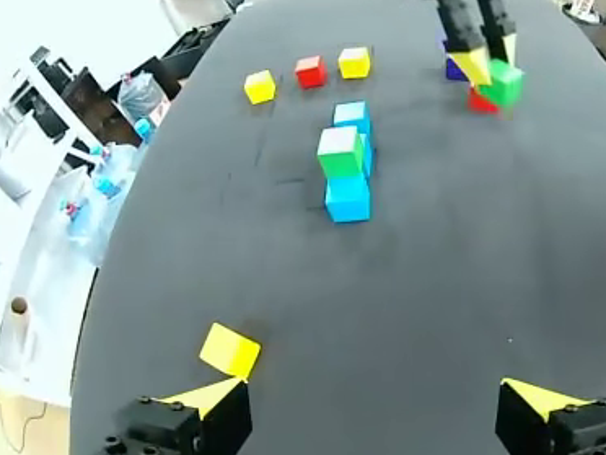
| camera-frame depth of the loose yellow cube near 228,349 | 234 millimetres |
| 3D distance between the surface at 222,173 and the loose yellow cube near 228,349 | 216 millimetres |
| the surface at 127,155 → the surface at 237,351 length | 1385 millimetres |
